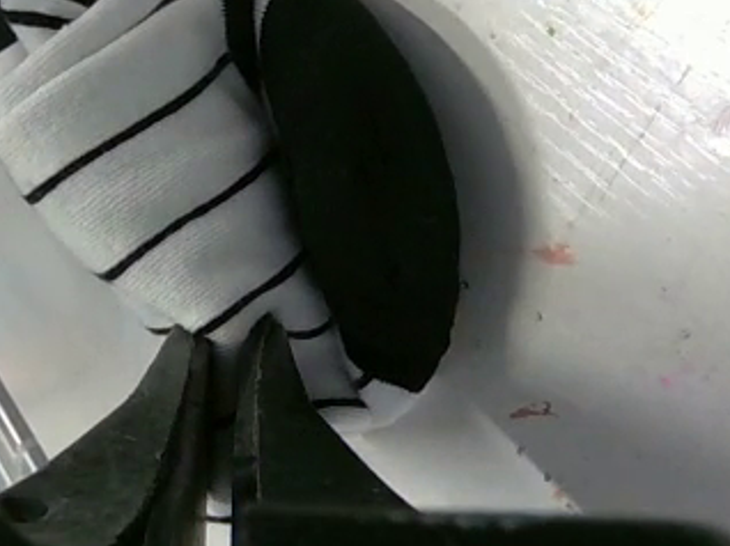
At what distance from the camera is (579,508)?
139 mm

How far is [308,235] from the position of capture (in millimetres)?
130

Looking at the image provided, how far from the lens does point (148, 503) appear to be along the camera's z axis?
75mm

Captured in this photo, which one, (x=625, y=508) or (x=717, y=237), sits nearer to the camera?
(x=717, y=237)

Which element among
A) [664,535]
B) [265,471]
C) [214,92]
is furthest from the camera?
[214,92]

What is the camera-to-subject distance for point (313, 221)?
129 mm

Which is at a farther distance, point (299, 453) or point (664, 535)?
point (299, 453)

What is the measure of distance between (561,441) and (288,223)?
0.051 metres

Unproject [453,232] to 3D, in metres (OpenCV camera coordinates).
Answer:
(0.012, -0.006, 0.126)

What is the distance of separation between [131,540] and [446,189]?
76 millimetres

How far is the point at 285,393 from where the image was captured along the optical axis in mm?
107

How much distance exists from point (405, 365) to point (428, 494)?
0.135 ft

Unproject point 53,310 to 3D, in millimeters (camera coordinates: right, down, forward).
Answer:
(-102, 13, 289)

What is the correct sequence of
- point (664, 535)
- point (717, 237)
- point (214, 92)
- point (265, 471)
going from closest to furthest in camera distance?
point (664, 535)
point (265, 471)
point (717, 237)
point (214, 92)

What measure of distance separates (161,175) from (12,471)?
300 mm

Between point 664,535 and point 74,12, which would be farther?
point 74,12

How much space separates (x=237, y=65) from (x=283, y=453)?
0.064 metres

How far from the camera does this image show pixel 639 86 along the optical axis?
0.107 m

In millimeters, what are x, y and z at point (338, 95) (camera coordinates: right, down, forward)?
(-4, -25, 124)

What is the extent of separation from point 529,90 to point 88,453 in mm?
71

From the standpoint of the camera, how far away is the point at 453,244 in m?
0.127

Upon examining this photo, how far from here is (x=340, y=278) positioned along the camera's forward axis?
13.0 centimetres

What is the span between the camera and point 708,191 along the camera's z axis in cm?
10.6
